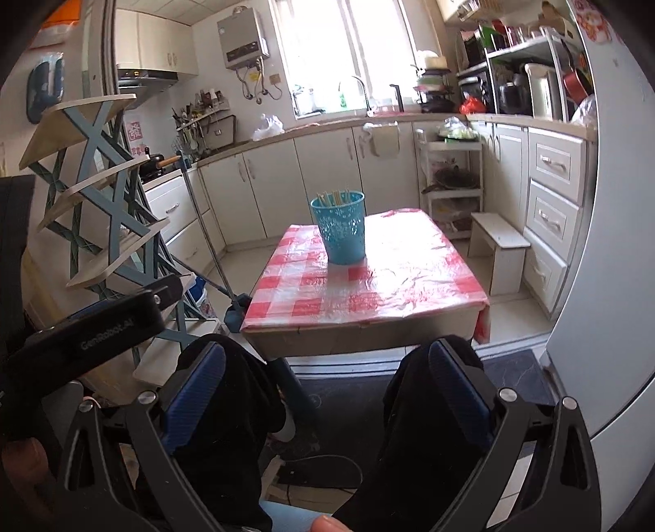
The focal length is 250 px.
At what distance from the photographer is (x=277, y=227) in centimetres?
178.6

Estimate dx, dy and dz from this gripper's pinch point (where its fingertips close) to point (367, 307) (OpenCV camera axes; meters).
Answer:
(0.074, 0.029, 0.350)

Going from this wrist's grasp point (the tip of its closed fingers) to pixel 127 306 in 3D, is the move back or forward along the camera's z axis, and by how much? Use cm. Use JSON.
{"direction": "back", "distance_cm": 4.5}

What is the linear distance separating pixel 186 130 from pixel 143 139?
1.366ft

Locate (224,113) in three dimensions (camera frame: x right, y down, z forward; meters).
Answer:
(-0.907, -1.411, 1.750)

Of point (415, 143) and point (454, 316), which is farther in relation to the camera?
point (415, 143)

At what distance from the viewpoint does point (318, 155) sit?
146.4 cm

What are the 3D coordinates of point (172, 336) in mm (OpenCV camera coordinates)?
(-355, 143, 485)

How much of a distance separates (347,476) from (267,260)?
55.59 inches

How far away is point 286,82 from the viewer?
1.61 meters

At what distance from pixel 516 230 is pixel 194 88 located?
2.67m

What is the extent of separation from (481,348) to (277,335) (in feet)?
2.48

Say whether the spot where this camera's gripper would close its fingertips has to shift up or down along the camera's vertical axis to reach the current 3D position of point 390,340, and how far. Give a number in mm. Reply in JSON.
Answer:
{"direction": "down", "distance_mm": 93}

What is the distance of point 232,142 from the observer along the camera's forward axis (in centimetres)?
181.6

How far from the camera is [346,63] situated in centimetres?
152.7

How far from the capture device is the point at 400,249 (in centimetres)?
64.3

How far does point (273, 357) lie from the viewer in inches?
20.81

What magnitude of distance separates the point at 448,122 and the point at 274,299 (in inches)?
52.23

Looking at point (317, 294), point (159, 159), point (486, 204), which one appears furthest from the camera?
point (159, 159)

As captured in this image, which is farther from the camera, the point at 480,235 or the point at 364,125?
the point at 364,125

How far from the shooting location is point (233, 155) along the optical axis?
1502 mm

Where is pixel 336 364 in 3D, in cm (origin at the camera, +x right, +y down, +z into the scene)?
(3.1, 33.4, 88.3)

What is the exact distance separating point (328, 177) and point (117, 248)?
1.38m

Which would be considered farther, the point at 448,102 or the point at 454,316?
the point at 448,102

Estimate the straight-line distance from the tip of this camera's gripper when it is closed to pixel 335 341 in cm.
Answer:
36.5

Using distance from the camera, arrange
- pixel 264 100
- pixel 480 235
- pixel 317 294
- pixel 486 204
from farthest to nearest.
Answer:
1. pixel 264 100
2. pixel 486 204
3. pixel 480 235
4. pixel 317 294

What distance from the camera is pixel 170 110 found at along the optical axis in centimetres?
160.9
